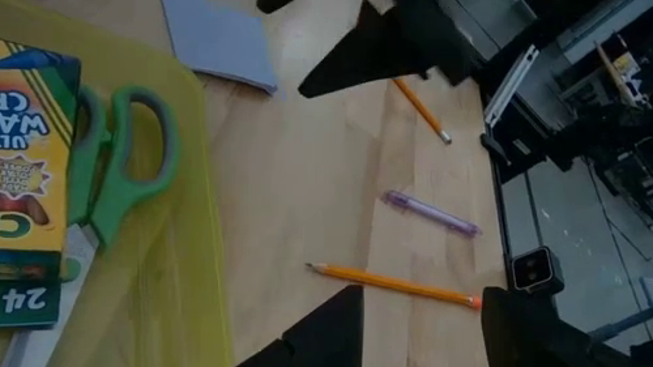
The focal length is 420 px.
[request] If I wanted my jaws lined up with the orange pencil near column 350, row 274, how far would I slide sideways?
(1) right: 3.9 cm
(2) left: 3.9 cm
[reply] (2) left: 3.9 cm
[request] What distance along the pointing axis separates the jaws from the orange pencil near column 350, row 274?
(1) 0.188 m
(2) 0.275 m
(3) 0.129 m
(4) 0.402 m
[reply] (1) 0.188 m
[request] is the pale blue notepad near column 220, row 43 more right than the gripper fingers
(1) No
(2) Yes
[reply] (1) No
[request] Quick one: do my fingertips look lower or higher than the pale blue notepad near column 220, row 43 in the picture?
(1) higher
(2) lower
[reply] (2) lower
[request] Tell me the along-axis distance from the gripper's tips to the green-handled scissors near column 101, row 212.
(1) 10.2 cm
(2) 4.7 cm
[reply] (1) 10.2 cm
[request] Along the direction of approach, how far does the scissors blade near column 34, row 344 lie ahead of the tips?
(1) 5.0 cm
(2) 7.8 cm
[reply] (1) 5.0 cm
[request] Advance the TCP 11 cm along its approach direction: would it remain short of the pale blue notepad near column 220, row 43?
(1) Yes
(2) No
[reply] (1) Yes
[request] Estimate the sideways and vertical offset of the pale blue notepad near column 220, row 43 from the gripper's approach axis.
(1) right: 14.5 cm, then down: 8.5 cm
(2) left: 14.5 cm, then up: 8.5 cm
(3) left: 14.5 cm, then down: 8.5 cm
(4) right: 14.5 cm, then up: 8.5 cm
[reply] (2) left: 14.5 cm, then up: 8.5 cm
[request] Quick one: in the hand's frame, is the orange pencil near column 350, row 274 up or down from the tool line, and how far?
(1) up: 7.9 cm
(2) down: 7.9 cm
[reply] (2) down: 7.9 cm
